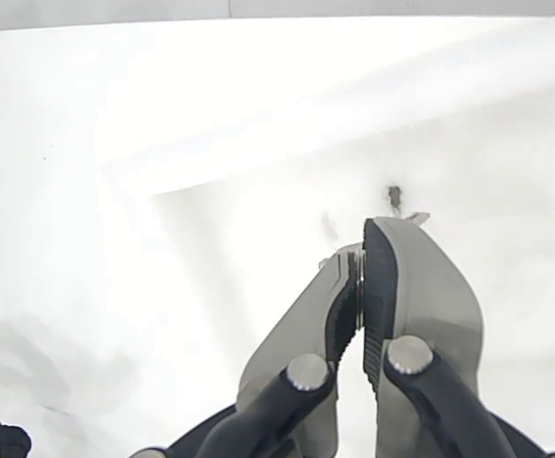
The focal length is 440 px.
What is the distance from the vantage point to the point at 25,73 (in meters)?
0.29

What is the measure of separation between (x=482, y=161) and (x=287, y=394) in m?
0.13

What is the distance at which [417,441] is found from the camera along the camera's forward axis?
0.08 metres

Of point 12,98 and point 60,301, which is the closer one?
point 12,98

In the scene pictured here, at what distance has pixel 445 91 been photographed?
13.4cm

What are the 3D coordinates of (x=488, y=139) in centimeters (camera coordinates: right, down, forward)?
(8.2, -3.6, 16.0)

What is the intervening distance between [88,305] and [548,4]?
2.323ft

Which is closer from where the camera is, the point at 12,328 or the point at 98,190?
the point at 98,190

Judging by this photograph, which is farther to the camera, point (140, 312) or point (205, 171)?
point (140, 312)

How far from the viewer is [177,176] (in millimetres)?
202

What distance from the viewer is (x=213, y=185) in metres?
0.24

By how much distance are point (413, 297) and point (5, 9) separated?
1286 mm

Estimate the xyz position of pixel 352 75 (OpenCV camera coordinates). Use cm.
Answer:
(3.1, -6.6, 18.7)

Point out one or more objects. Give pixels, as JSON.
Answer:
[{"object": "small key", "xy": [415, 215]}]

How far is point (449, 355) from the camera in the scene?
9.0 cm

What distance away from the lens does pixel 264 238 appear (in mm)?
232

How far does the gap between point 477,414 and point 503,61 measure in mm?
105

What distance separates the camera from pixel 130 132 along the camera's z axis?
26.6cm
